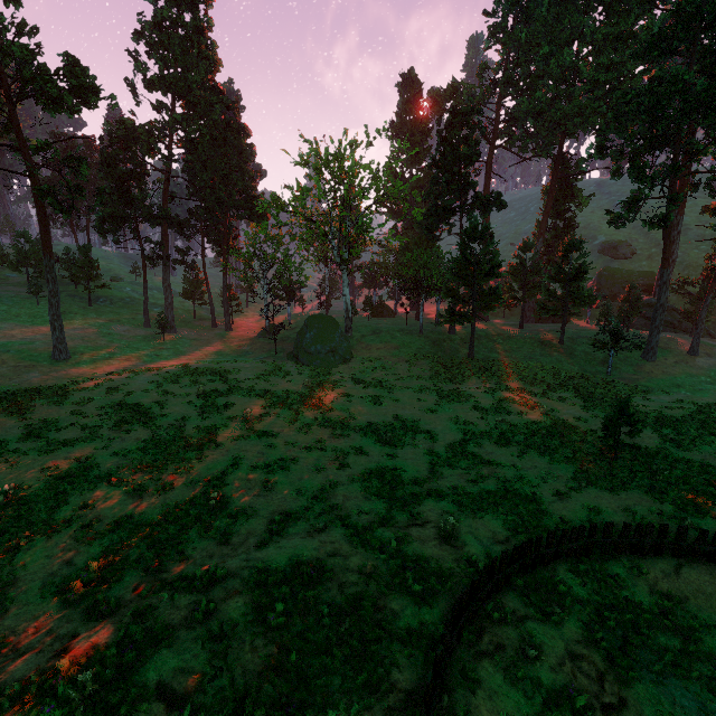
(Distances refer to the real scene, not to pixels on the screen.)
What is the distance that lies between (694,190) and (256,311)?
65220mm

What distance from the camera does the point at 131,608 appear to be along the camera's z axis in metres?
9.20

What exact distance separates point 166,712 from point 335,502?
28.5ft

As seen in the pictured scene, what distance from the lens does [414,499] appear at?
15.3 metres

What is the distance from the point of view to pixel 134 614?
8602 mm

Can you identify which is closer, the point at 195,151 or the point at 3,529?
the point at 3,529

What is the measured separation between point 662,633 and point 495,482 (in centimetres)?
725

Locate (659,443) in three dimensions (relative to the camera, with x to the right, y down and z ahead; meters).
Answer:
(17.80, 5.05, 21.14)

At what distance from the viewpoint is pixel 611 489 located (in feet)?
54.4

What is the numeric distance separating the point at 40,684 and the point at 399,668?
7.20 meters

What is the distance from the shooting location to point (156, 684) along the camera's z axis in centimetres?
683

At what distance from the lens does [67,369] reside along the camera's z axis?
31.5 m

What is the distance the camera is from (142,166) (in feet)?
148

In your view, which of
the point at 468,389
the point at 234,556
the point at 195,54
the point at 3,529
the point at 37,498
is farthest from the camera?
the point at 195,54

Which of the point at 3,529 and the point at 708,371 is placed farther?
the point at 708,371

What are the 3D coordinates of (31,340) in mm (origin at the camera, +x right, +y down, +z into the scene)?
(-33477, -1780, 36750)

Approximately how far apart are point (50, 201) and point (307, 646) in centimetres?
3490

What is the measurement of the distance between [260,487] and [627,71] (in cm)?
6186

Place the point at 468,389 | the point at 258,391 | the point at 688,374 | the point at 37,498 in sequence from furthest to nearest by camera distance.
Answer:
the point at 688,374, the point at 468,389, the point at 258,391, the point at 37,498

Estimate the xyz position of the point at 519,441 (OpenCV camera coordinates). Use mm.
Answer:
(9737, 5020, 21562)

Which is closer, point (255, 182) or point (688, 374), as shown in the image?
point (688, 374)

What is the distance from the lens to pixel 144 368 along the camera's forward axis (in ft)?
111

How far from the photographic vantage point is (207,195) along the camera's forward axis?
44.2 m
